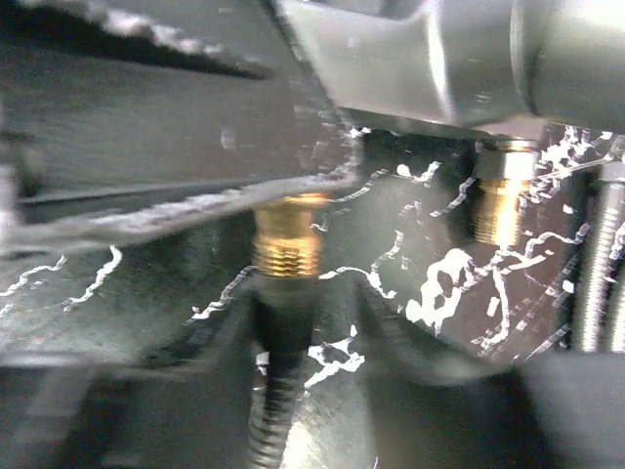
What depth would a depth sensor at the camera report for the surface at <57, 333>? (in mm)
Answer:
132 millimetres
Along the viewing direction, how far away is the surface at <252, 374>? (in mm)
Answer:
101 millimetres
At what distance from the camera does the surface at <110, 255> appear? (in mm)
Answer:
141 millimetres
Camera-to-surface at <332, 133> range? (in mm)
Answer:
89 millimetres
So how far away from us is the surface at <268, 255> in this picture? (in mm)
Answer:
110 millimetres
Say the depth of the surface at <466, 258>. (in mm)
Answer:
206 millimetres
